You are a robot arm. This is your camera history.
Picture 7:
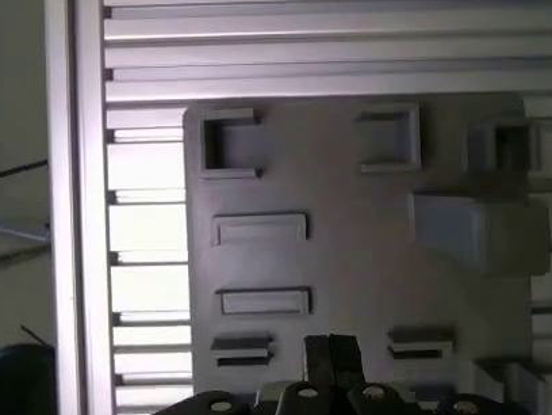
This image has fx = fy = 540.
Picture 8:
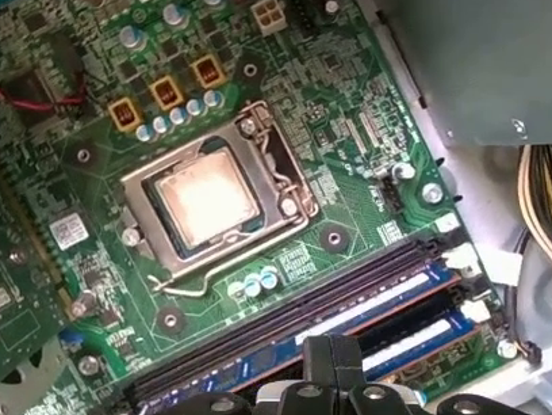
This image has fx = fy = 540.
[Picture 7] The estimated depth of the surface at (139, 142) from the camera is thirty-five centimetres.
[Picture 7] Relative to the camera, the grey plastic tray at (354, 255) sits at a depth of thirty-four centimetres.
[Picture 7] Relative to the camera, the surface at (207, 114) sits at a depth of thirty centimetres.
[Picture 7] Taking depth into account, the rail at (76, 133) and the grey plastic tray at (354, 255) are twenty centimetres apart.
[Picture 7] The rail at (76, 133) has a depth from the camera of thirty-five centimetres.
